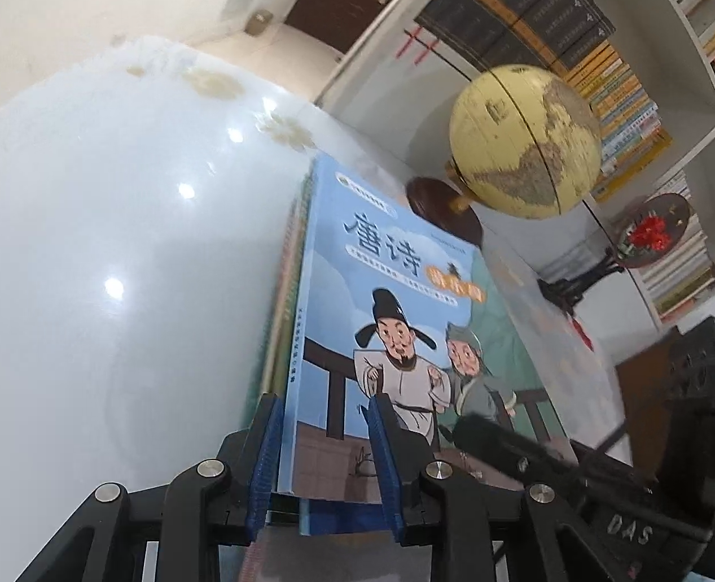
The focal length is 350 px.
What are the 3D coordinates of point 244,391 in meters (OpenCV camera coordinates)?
(-0.063, 0.056, 0.181)

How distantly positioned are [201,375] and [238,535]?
129mm

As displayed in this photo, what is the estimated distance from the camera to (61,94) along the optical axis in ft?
0.680

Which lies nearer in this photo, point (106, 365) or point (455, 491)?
point (455, 491)

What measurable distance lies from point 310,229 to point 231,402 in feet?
0.338

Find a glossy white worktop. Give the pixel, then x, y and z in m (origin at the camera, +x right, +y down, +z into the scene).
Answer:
[60, 253], at (-0.181, -0.027, 0.155)

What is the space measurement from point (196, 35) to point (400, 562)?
278.2cm

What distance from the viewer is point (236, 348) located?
0.194 meters

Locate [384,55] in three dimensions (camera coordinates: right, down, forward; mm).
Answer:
(44, -315, 386)

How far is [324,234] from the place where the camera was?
0.186 meters

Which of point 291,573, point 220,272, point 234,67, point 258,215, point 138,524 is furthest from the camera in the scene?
point 234,67

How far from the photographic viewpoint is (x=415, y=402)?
0.537 feet

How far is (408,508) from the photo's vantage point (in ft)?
0.226

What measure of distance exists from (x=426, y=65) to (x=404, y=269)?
344mm

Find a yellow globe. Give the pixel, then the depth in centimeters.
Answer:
[523, 140], 28.8 centimeters

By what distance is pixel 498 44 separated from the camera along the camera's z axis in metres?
0.361

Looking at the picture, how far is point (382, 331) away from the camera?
0.177m

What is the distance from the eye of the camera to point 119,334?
0.517ft

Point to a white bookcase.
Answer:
(676, 79)

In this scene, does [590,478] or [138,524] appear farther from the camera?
[590,478]
